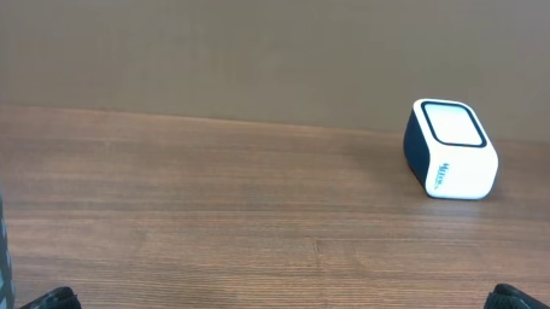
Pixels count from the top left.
Query: Depth reading at the point at (28, 196)? (in cm) Return JSON.
Result: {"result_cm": 40.7}
Query: How far back from the lens is the point at (154, 275)? (in cm) Return JSON.
Result: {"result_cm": 32.8}
Query: How far is the point at (378, 275) from me, looking through this camera? (in cm) Return JSON.
Result: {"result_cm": 35.3}
Query: Which is more close to camera, the point at (429, 116) or the point at (549, 81)? Return JSON.
Result: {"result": "point at (429, 116)"}
Query: I need to know which is nearer the camera, the point at (12, 186) or the point at (438, 56). Return JSON.
Result: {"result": "point at (12, 186)"}
Query: Could you tell me how far apart the point at (28, 196) and the point at (154, 275) really are? (in cm) Return JSON.
Result: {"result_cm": 18.2}
